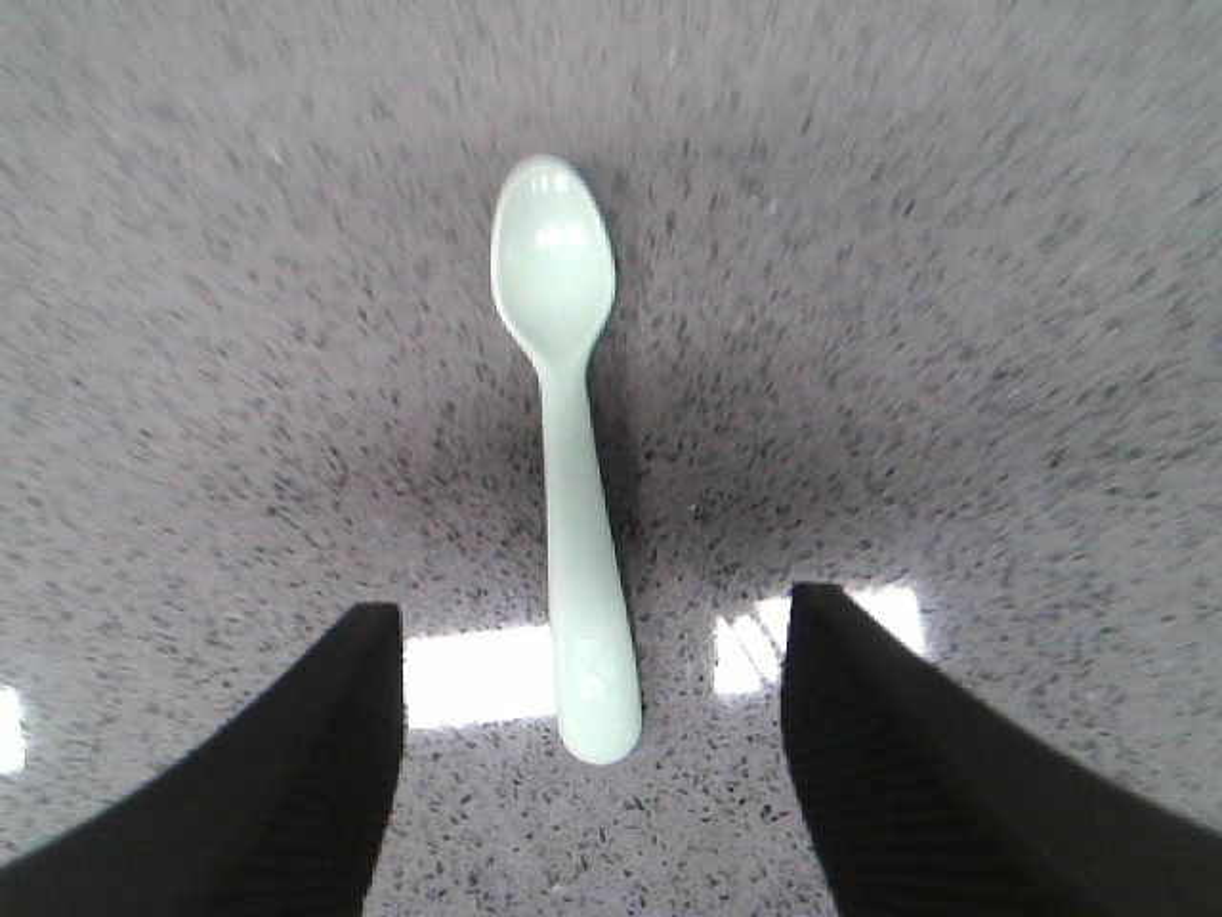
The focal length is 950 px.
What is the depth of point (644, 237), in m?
0.26
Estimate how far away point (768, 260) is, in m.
0.26
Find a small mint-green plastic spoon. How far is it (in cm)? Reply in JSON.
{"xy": [554, 266], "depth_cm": 25.3}
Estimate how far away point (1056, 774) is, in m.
0.08
